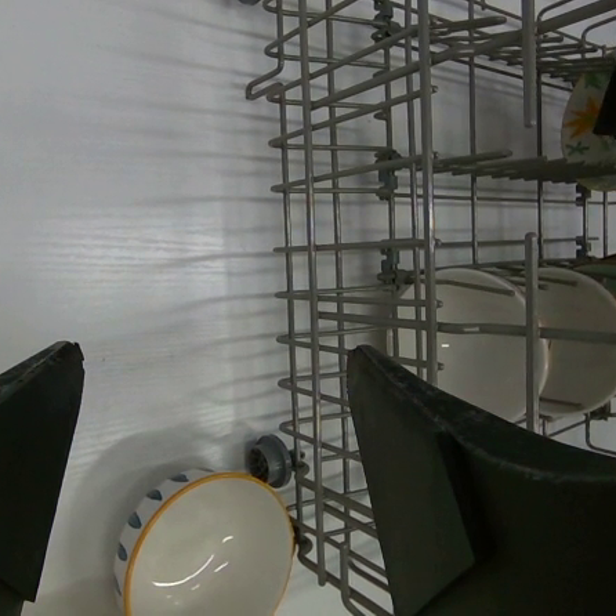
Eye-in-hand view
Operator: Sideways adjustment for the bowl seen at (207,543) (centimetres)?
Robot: 1.3 to the left
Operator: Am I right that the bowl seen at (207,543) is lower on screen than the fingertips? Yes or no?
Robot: yes
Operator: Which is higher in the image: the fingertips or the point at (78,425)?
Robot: the fingertips
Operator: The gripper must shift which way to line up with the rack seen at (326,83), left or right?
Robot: right
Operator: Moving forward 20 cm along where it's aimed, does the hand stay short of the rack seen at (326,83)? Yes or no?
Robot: yes
